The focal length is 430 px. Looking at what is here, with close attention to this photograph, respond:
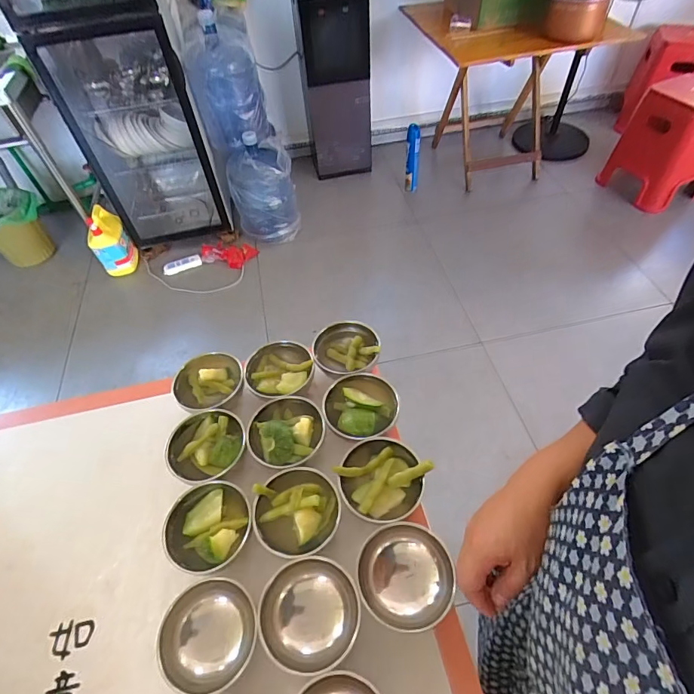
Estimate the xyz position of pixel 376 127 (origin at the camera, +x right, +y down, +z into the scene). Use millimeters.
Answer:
(149, -1100, 2156)

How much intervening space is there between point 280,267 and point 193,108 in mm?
640

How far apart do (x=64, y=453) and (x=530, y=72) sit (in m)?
2.46

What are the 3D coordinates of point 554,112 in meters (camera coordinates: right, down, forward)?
(1.074, -1.215, 2.227)

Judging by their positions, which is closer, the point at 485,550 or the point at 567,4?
the point at 485,550

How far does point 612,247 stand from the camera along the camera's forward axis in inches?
73.74

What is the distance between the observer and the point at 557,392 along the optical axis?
1.42 metres

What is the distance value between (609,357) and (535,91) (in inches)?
58.55

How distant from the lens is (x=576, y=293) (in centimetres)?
168.9

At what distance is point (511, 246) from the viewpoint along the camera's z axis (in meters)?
1.86

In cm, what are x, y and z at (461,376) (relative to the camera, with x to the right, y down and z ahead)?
(40.4, 10.3, 152.2)

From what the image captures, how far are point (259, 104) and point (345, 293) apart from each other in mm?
767

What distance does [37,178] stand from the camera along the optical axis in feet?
6.28

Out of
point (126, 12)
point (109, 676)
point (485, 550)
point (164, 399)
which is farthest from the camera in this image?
point (126, 12)

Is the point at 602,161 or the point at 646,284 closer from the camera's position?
the point at 646,284

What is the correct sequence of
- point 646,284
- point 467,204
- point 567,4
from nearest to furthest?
point 567,4
point 646,284
point 467,204

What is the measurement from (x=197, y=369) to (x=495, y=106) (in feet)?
7.14

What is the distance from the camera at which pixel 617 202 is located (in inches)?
77.01

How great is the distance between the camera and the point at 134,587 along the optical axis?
0.53 metres

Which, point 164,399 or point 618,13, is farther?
point 618,13

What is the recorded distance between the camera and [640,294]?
1655 mm

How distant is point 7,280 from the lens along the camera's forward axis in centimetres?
174.9

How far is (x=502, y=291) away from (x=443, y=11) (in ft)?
3.36
